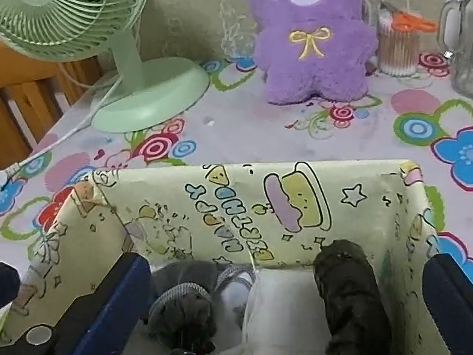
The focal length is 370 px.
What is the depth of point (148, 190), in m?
0.202
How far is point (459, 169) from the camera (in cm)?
30.8
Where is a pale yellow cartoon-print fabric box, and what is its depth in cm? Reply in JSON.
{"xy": [289, 202], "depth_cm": 20.0}
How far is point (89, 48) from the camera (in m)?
0.348
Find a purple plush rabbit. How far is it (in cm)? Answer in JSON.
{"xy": [310, 14], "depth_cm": 37.7}
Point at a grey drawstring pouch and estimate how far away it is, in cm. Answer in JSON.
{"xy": [183, 308], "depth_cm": 18.8}
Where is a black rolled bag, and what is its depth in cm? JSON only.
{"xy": [349, 341], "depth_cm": 13.9}
